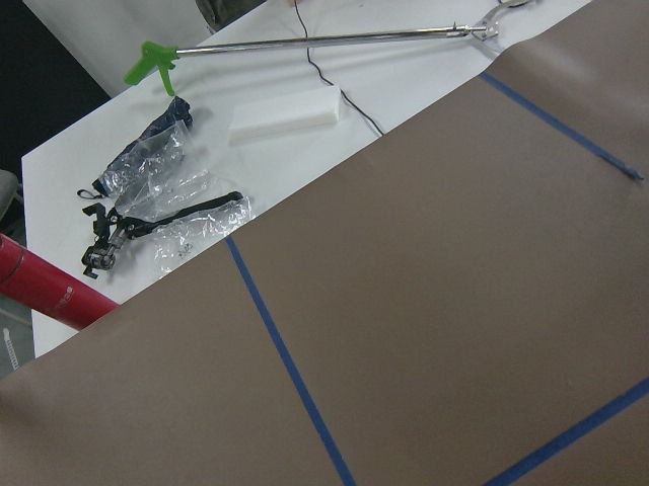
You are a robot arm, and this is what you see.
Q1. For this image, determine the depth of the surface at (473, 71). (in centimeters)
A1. Roughly 77.9 centimeters

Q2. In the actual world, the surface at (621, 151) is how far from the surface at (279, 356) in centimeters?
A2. Roughly 41.8 centimeters

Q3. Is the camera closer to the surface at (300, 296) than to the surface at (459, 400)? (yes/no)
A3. No

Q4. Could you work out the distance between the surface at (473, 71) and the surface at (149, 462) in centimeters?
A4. Roughly 72.8 centimeters

